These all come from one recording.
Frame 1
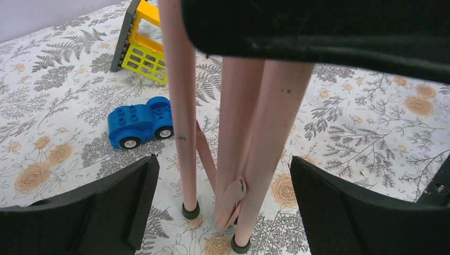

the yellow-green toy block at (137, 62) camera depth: 14.6in
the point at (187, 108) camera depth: 4.6in
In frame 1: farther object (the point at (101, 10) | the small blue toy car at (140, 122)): The point at (101, 10)
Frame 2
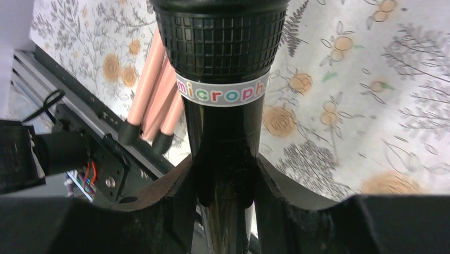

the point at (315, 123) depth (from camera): 7.8in
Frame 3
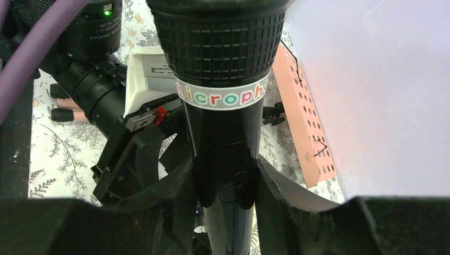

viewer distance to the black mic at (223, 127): 3.4in
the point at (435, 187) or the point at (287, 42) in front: The point at (435, 187)
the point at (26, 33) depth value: 7.4in
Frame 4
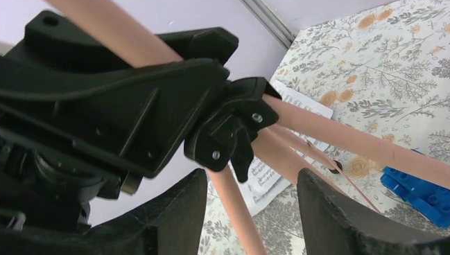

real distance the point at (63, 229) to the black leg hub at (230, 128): 7.1in
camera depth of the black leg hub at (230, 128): 6.1in
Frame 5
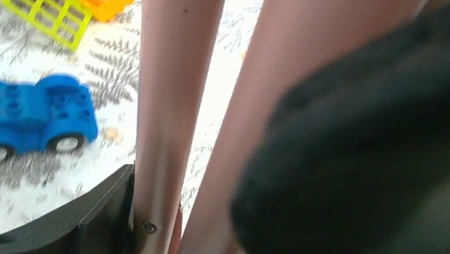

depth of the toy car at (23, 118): 9.5in
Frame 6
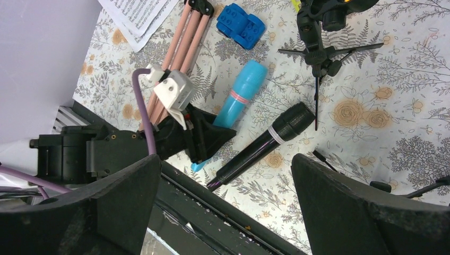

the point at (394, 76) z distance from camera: 13.3in
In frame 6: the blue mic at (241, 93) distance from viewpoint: 15.2in
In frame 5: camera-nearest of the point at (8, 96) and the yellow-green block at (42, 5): The point at (8, 96)
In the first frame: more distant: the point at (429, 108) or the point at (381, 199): The point at (429, 108)
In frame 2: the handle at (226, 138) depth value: 3.7in
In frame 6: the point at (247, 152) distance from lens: 15.8in
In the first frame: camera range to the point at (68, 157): 12.2in
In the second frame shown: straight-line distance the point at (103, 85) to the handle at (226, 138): 12.4in
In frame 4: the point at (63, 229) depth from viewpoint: 9.7in
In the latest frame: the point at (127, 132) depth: 10.5in
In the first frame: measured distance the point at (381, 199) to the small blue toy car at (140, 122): 10.9in
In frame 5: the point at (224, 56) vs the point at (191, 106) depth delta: 11.9in
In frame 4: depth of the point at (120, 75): 5.8in
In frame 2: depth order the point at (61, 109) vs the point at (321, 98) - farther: The point at (61, 109)
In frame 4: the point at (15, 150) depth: 8.8in
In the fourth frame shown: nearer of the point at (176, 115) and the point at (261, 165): The point at (176, 115)
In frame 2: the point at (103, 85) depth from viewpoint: 13.3in
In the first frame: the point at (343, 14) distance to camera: 1.4in
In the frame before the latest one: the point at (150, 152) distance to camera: 3.4in
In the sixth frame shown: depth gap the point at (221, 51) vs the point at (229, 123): 2.5in
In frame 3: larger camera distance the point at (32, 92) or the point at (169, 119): The point at (32, 92)
